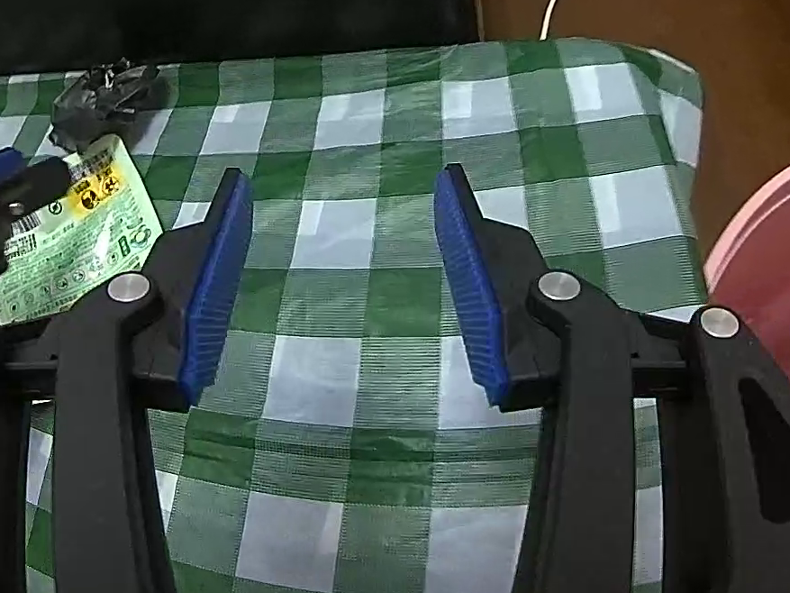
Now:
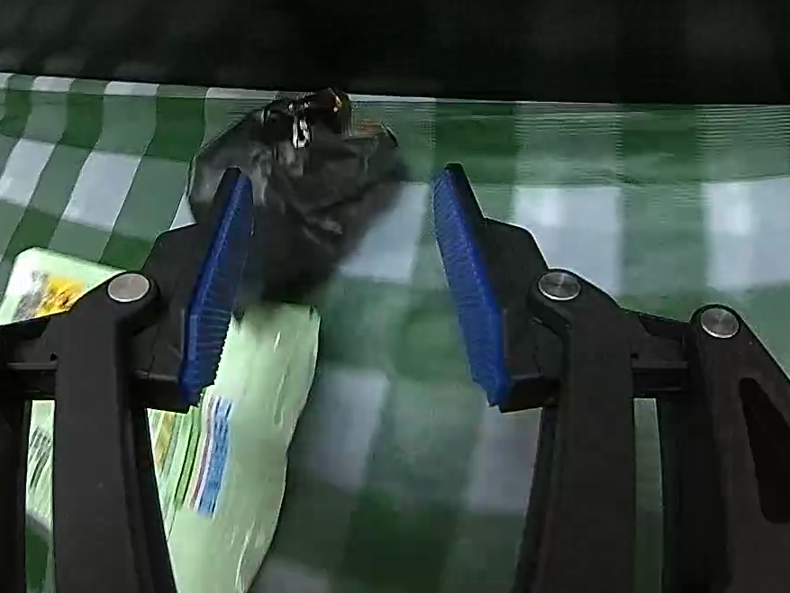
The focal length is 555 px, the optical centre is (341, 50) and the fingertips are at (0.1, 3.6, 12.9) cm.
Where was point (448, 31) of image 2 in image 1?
[210, 26]
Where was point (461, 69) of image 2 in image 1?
[220, 47]
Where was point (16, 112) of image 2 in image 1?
out of view
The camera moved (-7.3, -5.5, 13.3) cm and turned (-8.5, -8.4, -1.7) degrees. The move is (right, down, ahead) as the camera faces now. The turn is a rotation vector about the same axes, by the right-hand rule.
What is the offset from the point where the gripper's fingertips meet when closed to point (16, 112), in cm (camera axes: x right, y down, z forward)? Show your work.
Same point in image 1: out of view, so can't triangulate
Depth by eye: about 25.7 cm
Right of the camera: about -17.3 cm
Down from the camera: about 3.3 cm
Offset = (right, down, depth) - fingertips = (-17.3, 3.3, 25.7) - (0.1, 3.6, 12.9) = (-17.4, -0.3, 12.8) cm
If I closed now, would that point be between the fingertips? no
